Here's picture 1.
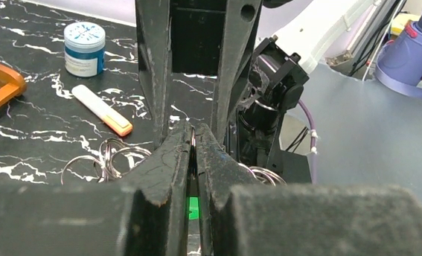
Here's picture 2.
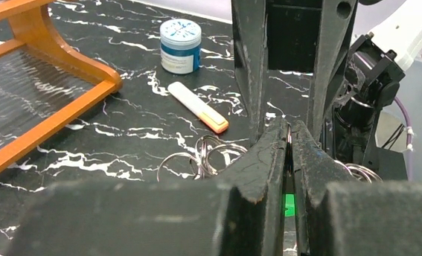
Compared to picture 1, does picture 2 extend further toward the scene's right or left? Left.
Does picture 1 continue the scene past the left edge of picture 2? No.
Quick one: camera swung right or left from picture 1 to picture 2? Left.
